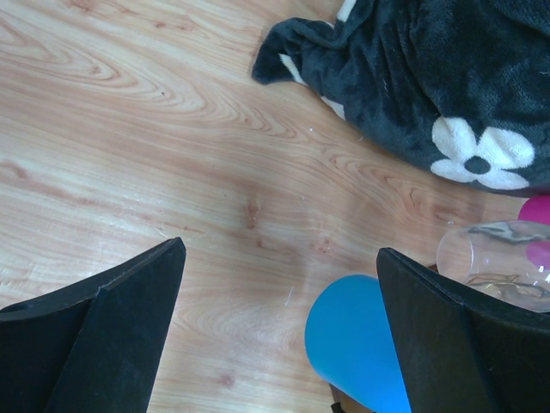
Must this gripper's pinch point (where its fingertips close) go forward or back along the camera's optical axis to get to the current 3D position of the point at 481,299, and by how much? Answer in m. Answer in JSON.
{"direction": "back", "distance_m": 0.061}

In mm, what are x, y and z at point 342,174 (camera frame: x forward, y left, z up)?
(389, -72, 41)

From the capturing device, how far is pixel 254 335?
347 mm

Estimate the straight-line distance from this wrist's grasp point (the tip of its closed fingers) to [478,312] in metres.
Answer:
0.086

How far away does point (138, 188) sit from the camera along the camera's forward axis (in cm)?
31.8

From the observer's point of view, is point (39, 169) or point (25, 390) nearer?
point (25, 390)

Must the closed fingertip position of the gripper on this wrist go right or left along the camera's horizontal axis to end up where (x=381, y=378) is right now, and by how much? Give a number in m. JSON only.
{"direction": "right", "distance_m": 0.056}

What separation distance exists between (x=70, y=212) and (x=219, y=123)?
163 mm

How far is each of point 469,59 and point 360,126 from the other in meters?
0.122

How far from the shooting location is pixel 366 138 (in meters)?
0.401

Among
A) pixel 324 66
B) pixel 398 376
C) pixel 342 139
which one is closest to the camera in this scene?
pixel 398 376

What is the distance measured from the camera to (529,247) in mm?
235

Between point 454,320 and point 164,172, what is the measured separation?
0.972 ft

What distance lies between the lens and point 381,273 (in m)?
0.143

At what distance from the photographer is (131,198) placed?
316mm

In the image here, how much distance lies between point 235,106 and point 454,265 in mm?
259

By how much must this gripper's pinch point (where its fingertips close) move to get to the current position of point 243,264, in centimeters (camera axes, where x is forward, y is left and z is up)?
(19.7, 3.7, -3.8)

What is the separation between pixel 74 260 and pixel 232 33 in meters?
0.274

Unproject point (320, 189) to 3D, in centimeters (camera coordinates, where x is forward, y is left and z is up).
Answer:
(37.9, -4.6, 2.2)

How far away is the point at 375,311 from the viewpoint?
0.677 ft

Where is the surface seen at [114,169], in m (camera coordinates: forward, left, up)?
(0.313, 0.155, 0.038)

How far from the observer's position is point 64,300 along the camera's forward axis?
0.264ft

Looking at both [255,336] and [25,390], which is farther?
[255,336]

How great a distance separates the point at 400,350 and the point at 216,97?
11.87 inches

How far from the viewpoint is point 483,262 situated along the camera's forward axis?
256 millimetres

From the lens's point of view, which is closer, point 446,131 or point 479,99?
point 479,99

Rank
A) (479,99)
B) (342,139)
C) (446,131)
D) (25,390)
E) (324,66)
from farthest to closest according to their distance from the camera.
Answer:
(342,139) → (324,66) → (446,131) → (479,99) → (25,390)
